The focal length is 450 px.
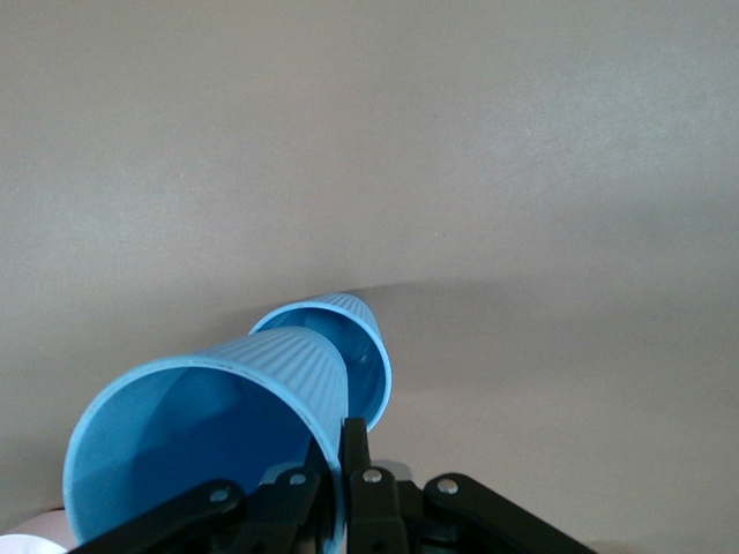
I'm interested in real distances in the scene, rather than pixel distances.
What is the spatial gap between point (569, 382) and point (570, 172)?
0.509 ft

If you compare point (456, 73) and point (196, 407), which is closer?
point (196, 407)

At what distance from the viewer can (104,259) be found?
348 millimetres

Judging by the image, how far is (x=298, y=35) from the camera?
311 millimetres

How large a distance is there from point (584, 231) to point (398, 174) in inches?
5.47

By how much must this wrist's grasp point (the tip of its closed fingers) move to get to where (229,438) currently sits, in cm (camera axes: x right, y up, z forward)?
(-5.3, -1.1, 3.4)

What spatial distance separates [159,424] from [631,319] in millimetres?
313

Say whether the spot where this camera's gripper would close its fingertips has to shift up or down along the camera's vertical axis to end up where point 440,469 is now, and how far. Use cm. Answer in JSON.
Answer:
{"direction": "down", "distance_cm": 9.2}

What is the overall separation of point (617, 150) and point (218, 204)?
28.8 centimetres

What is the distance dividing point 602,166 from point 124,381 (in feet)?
1.028

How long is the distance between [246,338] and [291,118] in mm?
195

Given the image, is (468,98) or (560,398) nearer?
(468,98)

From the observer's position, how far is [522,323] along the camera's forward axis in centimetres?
33.1

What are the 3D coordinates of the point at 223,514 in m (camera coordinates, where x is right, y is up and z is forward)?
(-0.035, -0.055, 0.104)

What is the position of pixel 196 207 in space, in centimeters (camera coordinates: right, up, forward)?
(-13.2, 5.4, 33.6)

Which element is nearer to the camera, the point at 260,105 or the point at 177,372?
the point at 177,372

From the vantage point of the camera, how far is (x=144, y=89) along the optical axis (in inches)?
12.77

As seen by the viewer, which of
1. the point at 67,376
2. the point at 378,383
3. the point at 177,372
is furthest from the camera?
the point at 67,376

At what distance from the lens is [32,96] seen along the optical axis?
13.03 inches

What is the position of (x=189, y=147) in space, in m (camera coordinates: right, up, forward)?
(-0.135, 0.097, 0.329)

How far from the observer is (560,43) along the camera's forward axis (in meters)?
0.299

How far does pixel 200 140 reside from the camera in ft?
1.074

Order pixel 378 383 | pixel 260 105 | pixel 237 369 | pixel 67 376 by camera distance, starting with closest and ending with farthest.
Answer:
pixel 237 369
pixel 378 383
pixel 260 105
pixel 67 376

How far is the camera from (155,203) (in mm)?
337

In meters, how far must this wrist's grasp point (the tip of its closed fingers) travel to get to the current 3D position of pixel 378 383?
0.135

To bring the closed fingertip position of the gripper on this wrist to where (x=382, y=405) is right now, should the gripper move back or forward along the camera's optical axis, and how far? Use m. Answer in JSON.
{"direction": "forward", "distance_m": 0.106}

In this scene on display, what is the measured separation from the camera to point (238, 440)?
200 millimetres
